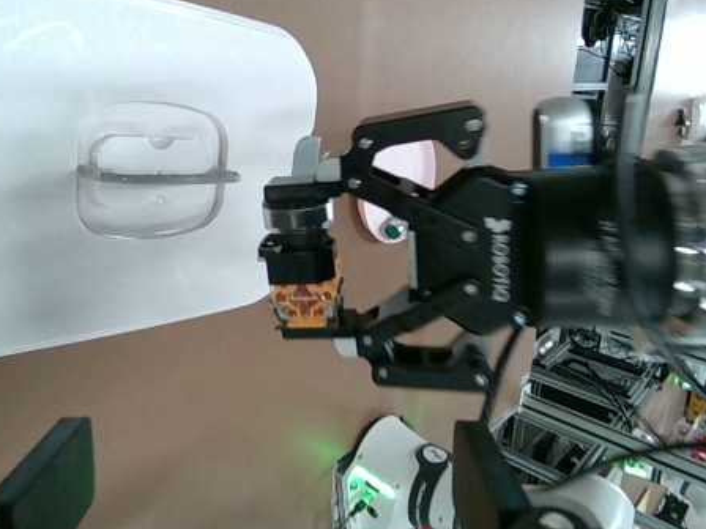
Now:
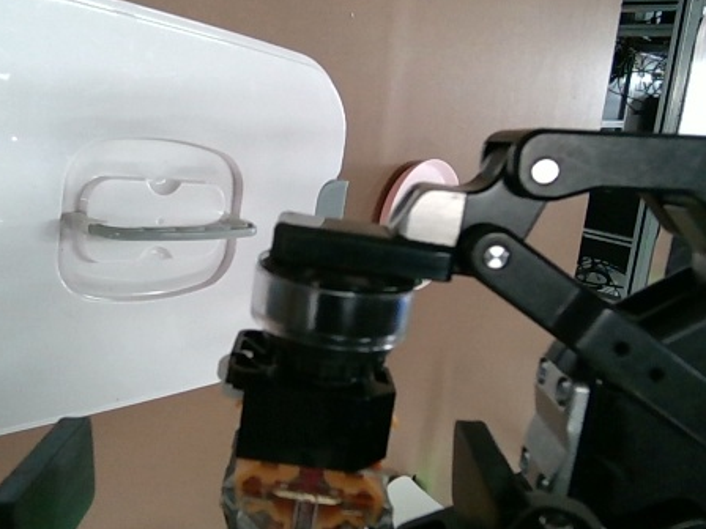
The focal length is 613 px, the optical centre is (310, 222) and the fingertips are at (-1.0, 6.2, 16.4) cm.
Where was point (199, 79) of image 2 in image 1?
[186, 51]
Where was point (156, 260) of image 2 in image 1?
[157, 205]
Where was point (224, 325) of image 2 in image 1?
[220, 262]
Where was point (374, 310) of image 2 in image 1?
[315, 214]
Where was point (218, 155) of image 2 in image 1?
[205, 115]
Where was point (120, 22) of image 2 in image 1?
[117, 5]
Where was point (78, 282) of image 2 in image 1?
[93, 223]
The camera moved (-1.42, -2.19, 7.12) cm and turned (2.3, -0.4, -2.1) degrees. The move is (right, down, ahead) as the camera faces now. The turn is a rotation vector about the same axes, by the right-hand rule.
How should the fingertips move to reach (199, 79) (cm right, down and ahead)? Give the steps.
Match in image 1: (186, 51)
Lens distortion: small
With the camera's turn undone = (186, 51) rotated by (-2.3, 0.4, 2.1) degrees = (198, 73)
Parallax in y = 73 − 79 = -6 px, too small to triangulate
Estimated depth ≈ 37.0 cm
Right of the camera = (x − centre x) × depth / focal length = (199 − 310) × 37.0 / 613 = -6.7 cm
Down from the camera = (y − centre y) × depth / focal length = (79 − 222) × 37.0 / 613 = -8.6 cm
Offset = (right, down, depth) − fingertips = (-6.7, -8.6, 37.0) − (-1.0, 6.2, 16.4) = (-5.7, -14.8, 20.6) cm
If I closed now, would that point be between the fingertips? no
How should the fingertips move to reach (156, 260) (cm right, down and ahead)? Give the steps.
Match in image 1: (157, 205)
Lens distortion: small
With the camera's turn undone = (157, 205) rotated by (-2.3, 0.4, 2.1) degrees = (162, 224)
Parallax in y = 224 − 260 = -36 px
Pixels from centre = 224 − 222 = 2 px
Depth = (focal length × move down − pixels from centre × move ahead) / parallax = (613 × (-2.19) − 2 × 7.12) / (-36) = (-1342.47 − 14.24) / (-36) = -1356.71 / (-36) = 37.7 cm
Right of the camera = (x − centre x) × depth / focal length = (156 − 310) × 37.7 / 613 = -9.5 cm
Down from the camera = (y − centre y) × depth / focal length = (260 − 222) × 37.7 / 613 = 2.3 cm
Offset = (right, down, depth) − fingertips = (-9.5, 2.3, 37.7) − (-1.0, 6.2, 16.4) = (-8.5, -3.9, 21.3) cm
If I closed now, would that point be between the fingertips? no
